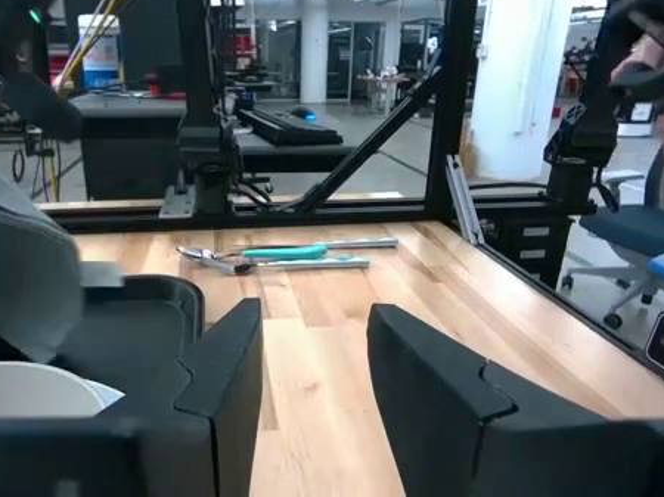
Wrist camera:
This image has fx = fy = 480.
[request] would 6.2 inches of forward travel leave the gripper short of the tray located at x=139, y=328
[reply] yes
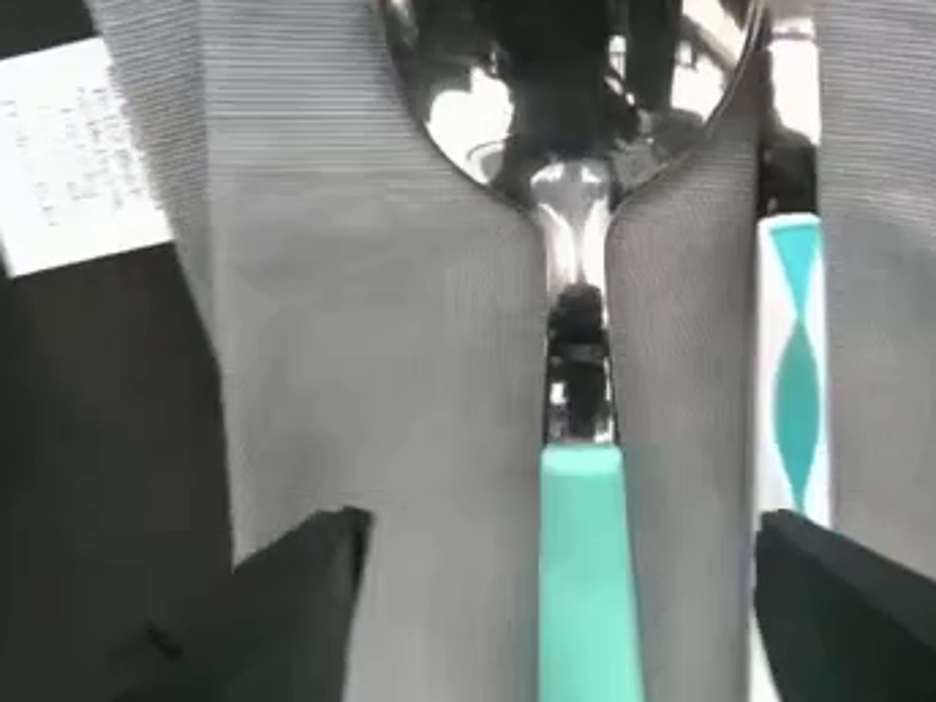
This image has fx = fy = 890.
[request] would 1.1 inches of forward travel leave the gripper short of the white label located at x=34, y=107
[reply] no
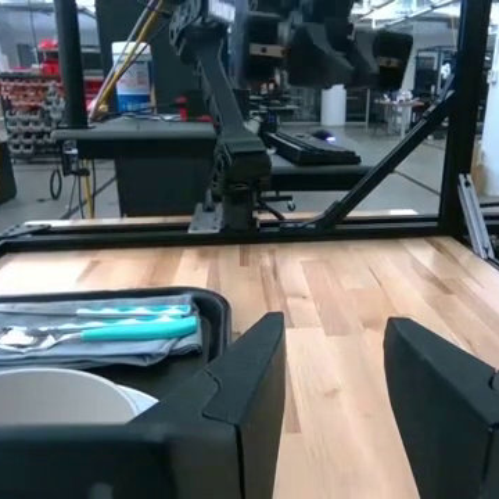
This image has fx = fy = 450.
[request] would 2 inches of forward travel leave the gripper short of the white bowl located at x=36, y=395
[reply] yes
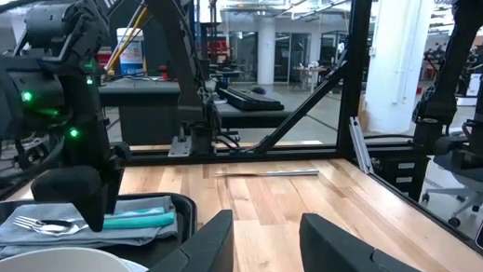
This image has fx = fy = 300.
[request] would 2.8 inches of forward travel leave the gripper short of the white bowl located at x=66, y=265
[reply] yes
